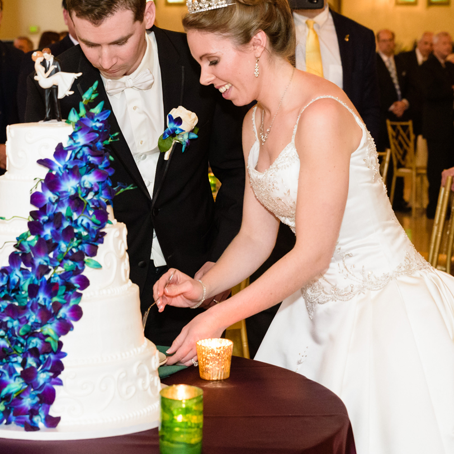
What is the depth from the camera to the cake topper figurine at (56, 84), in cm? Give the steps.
Opposite edges: (40, 50), (58, 119)
True size parallel to the image plane: about 12.9 cm
Size in the image = sqrt((58 - 40)^2 + (119 - 50)^2) = 71 px
Focal length: about 1010 px
Distance = focal length * true size / size in the image = 1010 * 12.9 / 71 = 183.5 cm
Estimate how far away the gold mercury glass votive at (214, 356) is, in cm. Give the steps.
Opposite edges: (214, 338), (214, 380)
True size parallel to the image plane: about 8.0 cm
Size in the image = 380 - 338 = 42 px
Distance = focal length * true size / size in the image = 1010 * 8.0 / 42 = 192.4 cm
